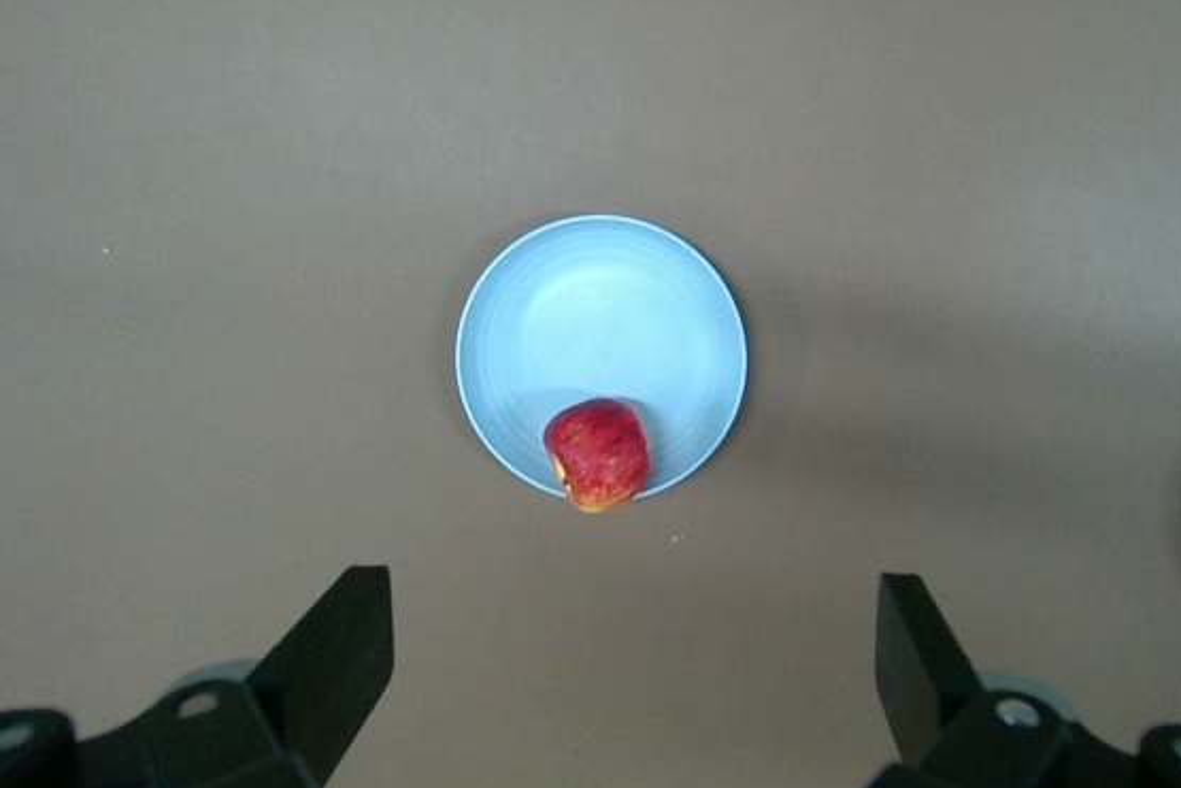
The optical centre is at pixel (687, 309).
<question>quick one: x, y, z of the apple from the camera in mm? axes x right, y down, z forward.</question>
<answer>(-61, 83, 528)</answer>
